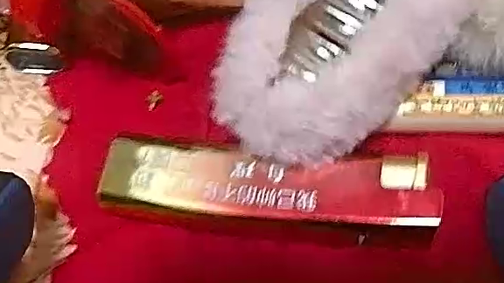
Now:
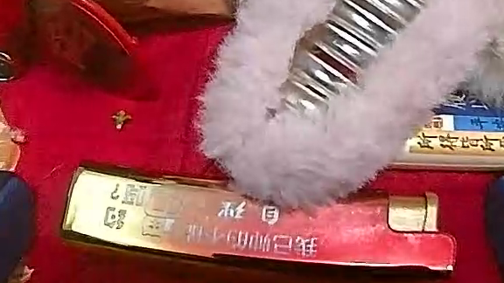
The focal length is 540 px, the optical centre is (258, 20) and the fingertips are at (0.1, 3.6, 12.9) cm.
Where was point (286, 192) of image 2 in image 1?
[286, 149]
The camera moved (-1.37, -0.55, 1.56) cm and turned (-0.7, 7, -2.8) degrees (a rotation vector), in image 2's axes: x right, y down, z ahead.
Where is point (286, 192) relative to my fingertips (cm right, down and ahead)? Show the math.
Same point in image 1: (286, 149)
Lens distortion: small
Without the rotation = (286, 149) rotated by (0.7, -7, 2.8) degrees = (214, 142)
Disparity in x = 214 - 286 = -72 px
Pixels from centre = 214 - 258 = -44 px
Depth = (focal length * move right - pixels from centre * move ahead) / disparity = (540 * (-1.37) - (-44) * 1.56) / (-72) = (-739.8 - (-68.64)) / (-72) = -671.16 / (-72) = 9.3 cm
Right of the camera = (x - centre x) * depth / focal length = (286 - 258) * 9.3 / 540 = 0.5 cm
Down from the camera = (y - centre y) * depth / focal length = (192 - 20) * 9.3 / 540 = 3.0 cm
Offset = (right, down, depth) - fingertips = (0.5, 3.0, 9.3) - (0.1, 3.6, 12.9) = (0.4, -0.6, -3.6) cm
Would the fingertips close on that exact spot? maybe
